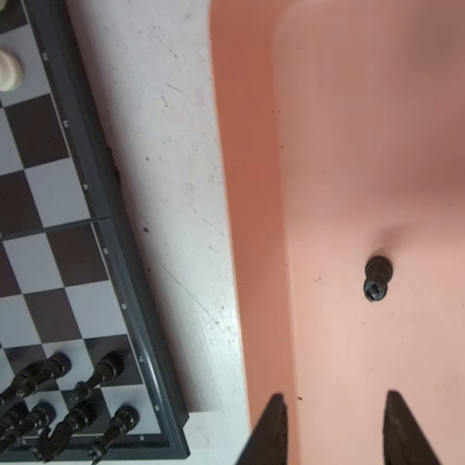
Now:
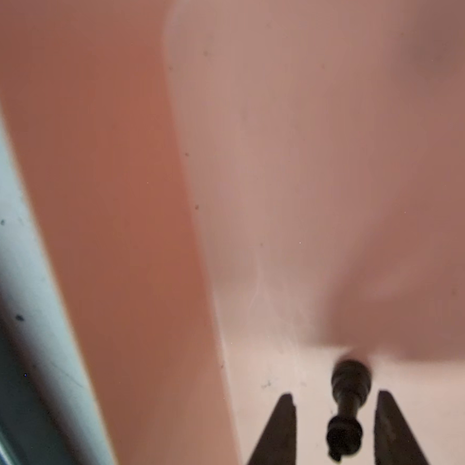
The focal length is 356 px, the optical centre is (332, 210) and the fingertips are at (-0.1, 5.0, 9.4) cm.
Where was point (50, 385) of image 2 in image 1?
[157, 283]
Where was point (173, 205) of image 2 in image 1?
[270, 141]
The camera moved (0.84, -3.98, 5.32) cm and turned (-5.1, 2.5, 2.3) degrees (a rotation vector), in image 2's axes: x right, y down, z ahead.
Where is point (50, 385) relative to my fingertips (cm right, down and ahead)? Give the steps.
In image 1: (157, 283)
Lens distortion: small
With the camera's turn undone = (157, 283) rotated by (5.1, -2.5, -2.3) degrees = (143, 259)
Disparity in y = 259 − 385 = -126 px
Pixels from centre = 259 − 210 = 49 px
Depth = (focal length × move down − pixels from centre × move ahead) / disparity = (356 × (-3.98) − 49 × 5.32) / (-126) = (-1416.88 − 260.68) / (-126) = -1677.56 / (-126) = 13.3 cm
Right of the camera ≈ -10.5 cm
Down from the camera ≈ 6.1 cm
From the fingertips = (right, down, depth) − fingertips = (-10.5, 6.1, 13.3) − (-0.1, 5.0, 9.4) = (-10.4, 1.1, 3.9) cm
Between the fingers? no
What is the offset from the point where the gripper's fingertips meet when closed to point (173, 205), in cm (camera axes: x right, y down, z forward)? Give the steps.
In image 1: (270, 141)
Lens distortion: small
With the camera's turn undone = (270, 141) rotated by (5.1, -2.5, -2.3) degrees = (249, 110)
Disparity in y = 110 − 205 = -95 px
Pixels from centre = 110 − 210 = -100 px
Depth = (focal length × move down − pixels from centre × move ahead) / disparity = (356 × (-3.98) − (-100) × 5.32) / (-95) = (-1416.88 − (-532)) / (-95) = -884.88 / (-95) = 9.3 cm
Right of the camera = (x − centre x) × depth / focal length = (173 − 332) × 9.3 / 356 = -4.2 cm
Down from the camera = (y − centre y) × depth / focal length = (205 − 210) × 9.3 / 356 = -0.1 cm
From the fingertips = (right, down, depth) − fingertips = (-4.2, -0.1, 9.3) − (-0.1, 5.0, 9.4) = (-4.1, -5.1, -0.1) cm
Between the fingers? no
